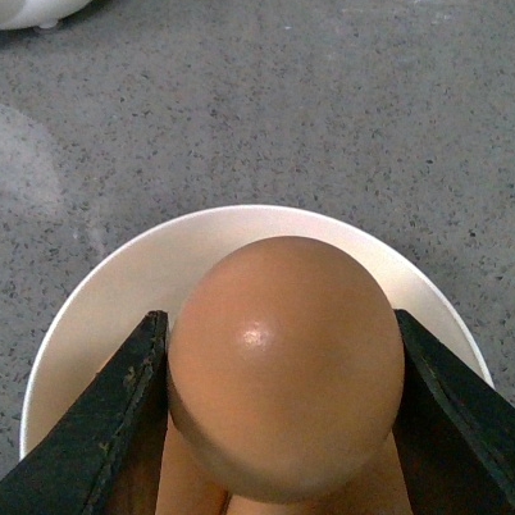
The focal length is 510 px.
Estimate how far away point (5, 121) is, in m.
0.265
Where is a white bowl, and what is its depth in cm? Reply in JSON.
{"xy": [150, 274], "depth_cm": 15.8}
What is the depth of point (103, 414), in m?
0.070
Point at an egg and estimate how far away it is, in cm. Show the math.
Pixel: (287, 364)
Edge pixels: (169, 370), (402, 370)
Apparent size = 402 - 169 = 233 px
Physical size ≈ 3.8 cm
Distance from the camera = focal length × physical size / apparent size = 510 × 3.8 / 233 = 8.3 cm
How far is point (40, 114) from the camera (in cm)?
26.7
